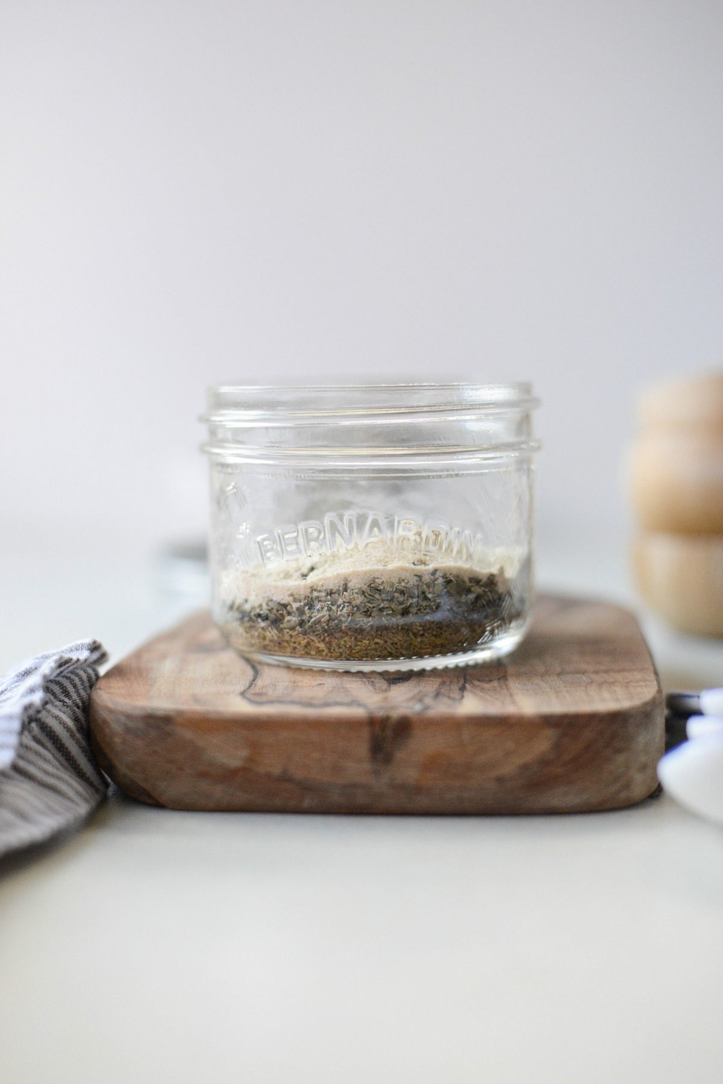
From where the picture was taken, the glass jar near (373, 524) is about 39.6 centimetres away.
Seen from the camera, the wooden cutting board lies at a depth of 35.1 centimetres.
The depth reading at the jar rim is 39.5 centimetres.
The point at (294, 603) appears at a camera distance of 38.8 centimetres.
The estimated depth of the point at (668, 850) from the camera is 34.2 centimetres.
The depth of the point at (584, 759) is 35.2 centimetres.
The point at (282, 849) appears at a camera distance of 34.4 centimetres.
